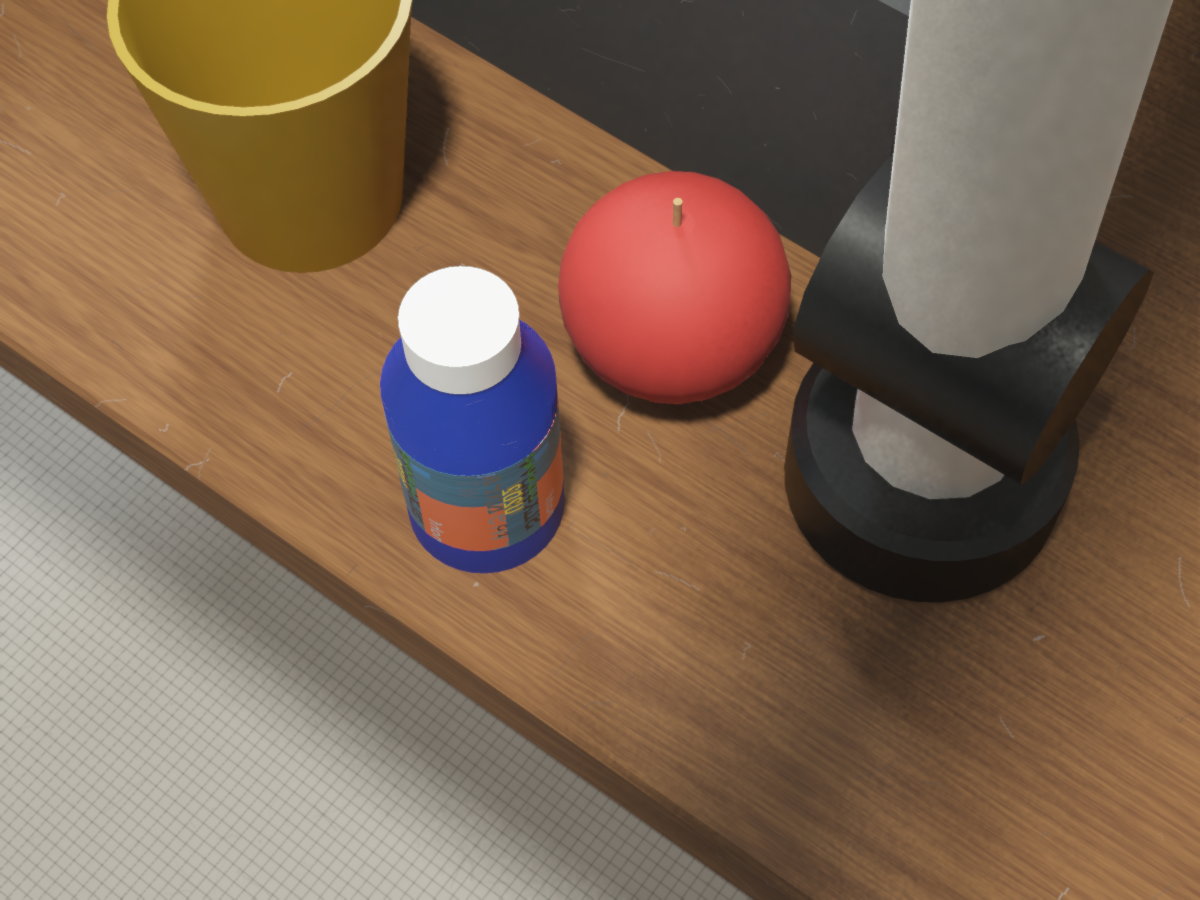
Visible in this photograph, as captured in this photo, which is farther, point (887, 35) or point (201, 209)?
point (201, 209)

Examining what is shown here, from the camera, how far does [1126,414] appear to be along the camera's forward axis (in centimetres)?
54.5

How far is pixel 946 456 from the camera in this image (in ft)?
1.547

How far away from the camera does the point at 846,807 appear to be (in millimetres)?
486

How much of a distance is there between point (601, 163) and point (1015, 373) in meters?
0.214

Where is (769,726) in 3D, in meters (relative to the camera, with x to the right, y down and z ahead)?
(0.047, 0.077, 0.497)

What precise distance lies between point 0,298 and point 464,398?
7.94 inches

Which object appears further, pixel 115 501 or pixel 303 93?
pixel 115 501

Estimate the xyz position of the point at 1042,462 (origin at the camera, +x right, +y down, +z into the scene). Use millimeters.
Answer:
(114, 3, 462)

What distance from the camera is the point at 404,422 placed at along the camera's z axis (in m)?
0.463

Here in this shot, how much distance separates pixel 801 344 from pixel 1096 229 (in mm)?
87

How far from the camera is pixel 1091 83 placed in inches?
12.81

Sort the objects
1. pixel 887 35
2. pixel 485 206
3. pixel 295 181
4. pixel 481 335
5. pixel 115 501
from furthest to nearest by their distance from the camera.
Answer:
pixel 115 501
pixel 485 206
pixel 295 181
pixel 887 35
pixel 481 335

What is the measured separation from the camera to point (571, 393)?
21.72 inches

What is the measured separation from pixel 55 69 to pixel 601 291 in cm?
23.7

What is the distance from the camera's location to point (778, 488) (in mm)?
534

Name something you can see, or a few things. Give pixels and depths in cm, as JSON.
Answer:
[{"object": "bottle", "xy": [474, 423], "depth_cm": 45.6}]

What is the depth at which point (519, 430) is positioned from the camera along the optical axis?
46.2 cm
